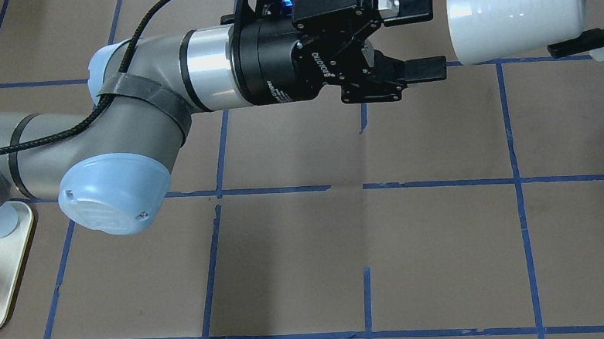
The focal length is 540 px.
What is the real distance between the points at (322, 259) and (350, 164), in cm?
17.1
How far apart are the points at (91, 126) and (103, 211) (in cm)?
7.2
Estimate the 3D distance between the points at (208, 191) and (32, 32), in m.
0.522
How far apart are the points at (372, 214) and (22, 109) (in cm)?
67.7
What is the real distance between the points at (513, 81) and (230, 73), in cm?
62.9
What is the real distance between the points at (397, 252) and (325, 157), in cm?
20.5
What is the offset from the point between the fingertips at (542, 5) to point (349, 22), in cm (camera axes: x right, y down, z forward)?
-13.5, -0.4, 4.9
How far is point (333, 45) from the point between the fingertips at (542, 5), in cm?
16.2
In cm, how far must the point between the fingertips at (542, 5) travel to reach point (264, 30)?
22.1
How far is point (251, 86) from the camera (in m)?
0.464
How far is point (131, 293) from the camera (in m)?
0.831
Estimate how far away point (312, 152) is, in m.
0.913
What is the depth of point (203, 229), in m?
0.869
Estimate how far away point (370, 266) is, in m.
0.829
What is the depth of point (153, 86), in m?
0.466
